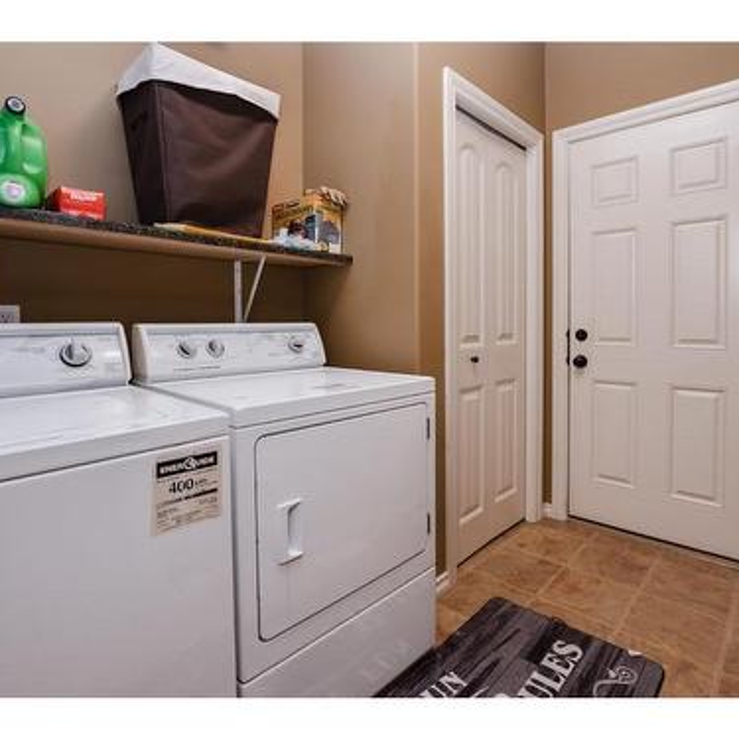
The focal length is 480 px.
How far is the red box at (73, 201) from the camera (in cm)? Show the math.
Opposite edges: (47, 198), (106, 206)
Real size ~ 16.3 cm
Size in pixels = sqrt((106 - 47)**2 + (206 - 198)**2) = 60 px
Depth = focal length * real size / size in pixels = 480 * 16.3 / 60 = 130.4 cm
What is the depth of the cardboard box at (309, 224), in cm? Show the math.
Opposite edges: (270, 216), (344, 216)
Real size ~ 29.0 cm
Size in pixels = 344 - 270 = 74 px
Depth = focal length * real size / size in pixels = 480 * 29.0 / 74 = 188.1 cm
